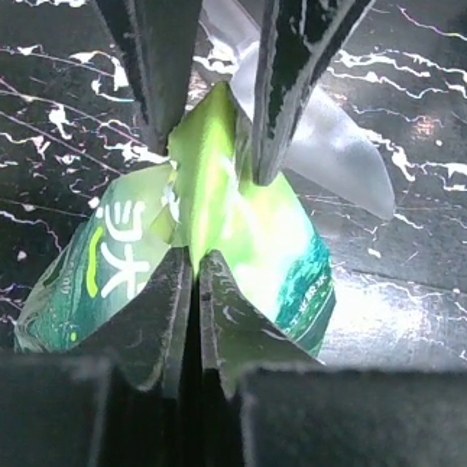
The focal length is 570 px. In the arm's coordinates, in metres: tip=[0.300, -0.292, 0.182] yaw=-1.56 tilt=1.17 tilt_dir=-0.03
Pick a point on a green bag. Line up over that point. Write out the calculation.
Green bag: pixel (201, 201)
Where the gripper would land: (194, 264)
Error right in the picture: about 0.000 m
Error up in the picture: about 0.014 m
Picture right, in the arm's axes = (cos(yaw), sin(yaw)) = (cos(-1.56), sin(-1.56)) = (0.011, -1.000)
Picture up, in the arm's axes = (-sin(yaw), cos(yaw)) = (1.000, 0.011)
Move = error right * picture right + error up * picture up = 0.000 * (0.011, -1.000) + 0.014 * (1.000, 0.011) = (0.014, 0.000) m
Goal = tip + move = (0.300, -0.292) + (0.014, 0.000) = (0.314, -0.292) m
Distance to move = sqrt(0.014^2 + 0.000^2) = 0.014 m
Lined up before the move (within 0.02 m)? 0.014 < 0.02, so yes
